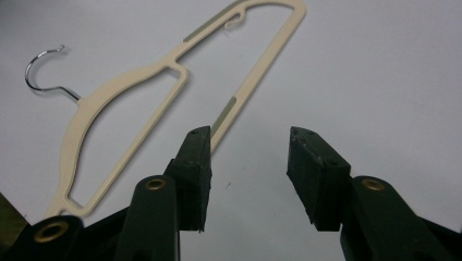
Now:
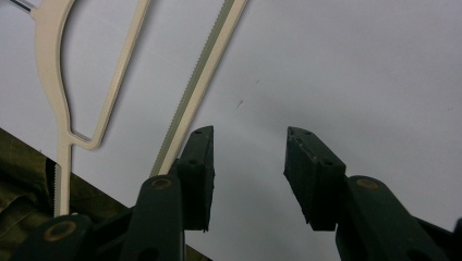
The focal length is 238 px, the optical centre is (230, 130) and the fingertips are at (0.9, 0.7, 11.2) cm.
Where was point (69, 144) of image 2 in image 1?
[60, 208]
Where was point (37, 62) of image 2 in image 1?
[65, 136]
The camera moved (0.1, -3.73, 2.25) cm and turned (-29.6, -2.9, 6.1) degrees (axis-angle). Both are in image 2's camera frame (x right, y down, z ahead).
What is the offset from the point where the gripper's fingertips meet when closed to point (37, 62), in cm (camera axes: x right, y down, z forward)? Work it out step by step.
Match in image 1: (65, 136)
Lens distortion: small
Without the rotation = (65, 136) rotated by (29.6, 2.9, -6.1) degrees = (61, 25)
Disparity in y = 25 - 62 = -37 px
Pixels from centre = 25 - 130 = -105 px
Depth = (focal length · move down - pixels from centre · move ahead) / disparity = (238 · (-3.73) - (-105) · 2.25) / (-37) = (-887.74 - (-236.25)) / (-37) = -651.49 / (-37) = 17.6 cm
Right of the camera ≈ -14.5 cm
Down from the camera ≈ -5.1 cm
From the fingertips = (right, down, depth) - fingertips = (-14.5, -5.1, 17.6) - (0.9, 0.7, 11.2) = (-15.4, -5.8, 6.4) cm
Between the fingers? no
